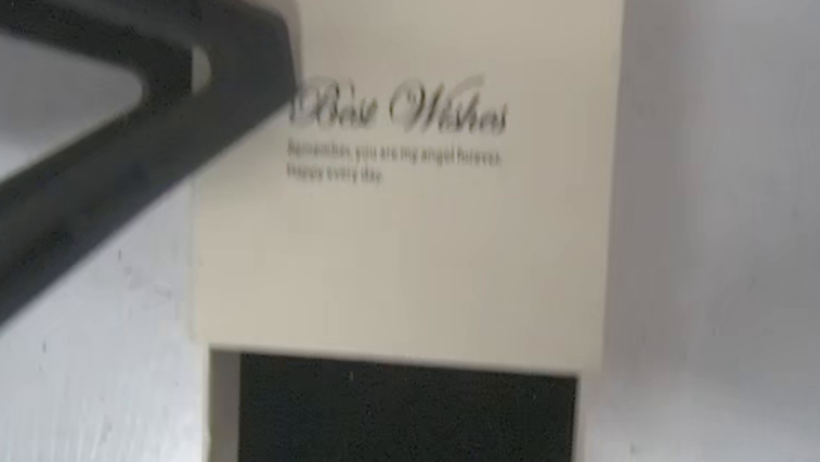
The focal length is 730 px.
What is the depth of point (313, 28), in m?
0.132
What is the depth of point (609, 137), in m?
0.125
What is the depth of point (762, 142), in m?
0.148
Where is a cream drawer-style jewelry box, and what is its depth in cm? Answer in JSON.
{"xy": [410, 113], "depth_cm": 13.0}
